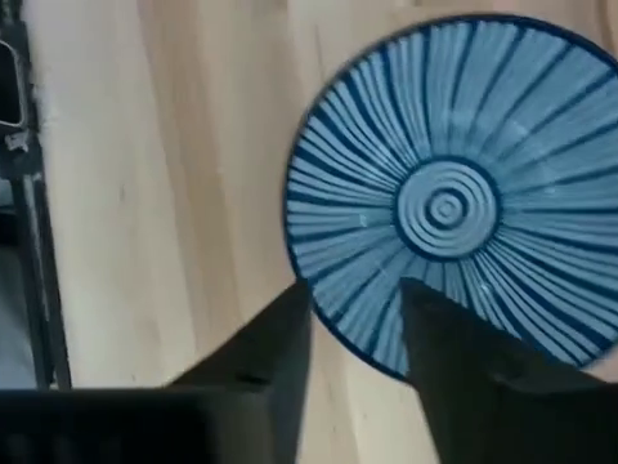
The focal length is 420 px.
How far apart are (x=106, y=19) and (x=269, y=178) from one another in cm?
12.0

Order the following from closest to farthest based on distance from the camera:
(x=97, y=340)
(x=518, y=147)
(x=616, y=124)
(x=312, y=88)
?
(x=616, y=124) < (x=518, y=147) < (x=312, y=88) < (x=97, y=340)

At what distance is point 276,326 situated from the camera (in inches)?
3.06

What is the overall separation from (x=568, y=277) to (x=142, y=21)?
8.81 inches

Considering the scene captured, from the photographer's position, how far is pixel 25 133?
0.217 meters

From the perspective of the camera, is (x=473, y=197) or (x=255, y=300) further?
(x=255, y=300)

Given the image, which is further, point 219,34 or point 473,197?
point 219,34

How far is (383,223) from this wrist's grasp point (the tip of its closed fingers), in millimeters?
70

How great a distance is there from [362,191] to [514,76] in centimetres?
6.7

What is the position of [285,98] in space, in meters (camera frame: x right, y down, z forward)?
(-0.011, -0.062, 0.197)

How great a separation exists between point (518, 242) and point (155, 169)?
0.169 m

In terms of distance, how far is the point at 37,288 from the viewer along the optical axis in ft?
0.752

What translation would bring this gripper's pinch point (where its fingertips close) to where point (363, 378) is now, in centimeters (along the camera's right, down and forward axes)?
(1.1, 5.1, 9.0)

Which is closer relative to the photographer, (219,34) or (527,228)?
(527,228)

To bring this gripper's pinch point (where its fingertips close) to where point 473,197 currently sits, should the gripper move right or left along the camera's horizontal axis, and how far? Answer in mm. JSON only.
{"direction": "right", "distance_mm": 52}

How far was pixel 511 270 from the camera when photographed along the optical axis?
158 millimetres

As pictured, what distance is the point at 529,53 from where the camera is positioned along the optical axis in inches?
5.21

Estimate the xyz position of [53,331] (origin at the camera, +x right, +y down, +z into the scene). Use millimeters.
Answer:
(-136, 53, 227)

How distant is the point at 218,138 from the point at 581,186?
0.506 ft

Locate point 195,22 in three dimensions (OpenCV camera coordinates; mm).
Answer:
(-55, -102, 206)

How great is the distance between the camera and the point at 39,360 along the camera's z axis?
0.228m

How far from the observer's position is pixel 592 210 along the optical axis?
13.9cm

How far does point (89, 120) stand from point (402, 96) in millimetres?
161

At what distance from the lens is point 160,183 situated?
211mm

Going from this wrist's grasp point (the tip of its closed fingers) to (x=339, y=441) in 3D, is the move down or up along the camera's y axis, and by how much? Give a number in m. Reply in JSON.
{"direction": "down", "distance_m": 0.083}

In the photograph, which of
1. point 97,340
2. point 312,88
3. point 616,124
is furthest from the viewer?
point 97,340

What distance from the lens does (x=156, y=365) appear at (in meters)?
0.217
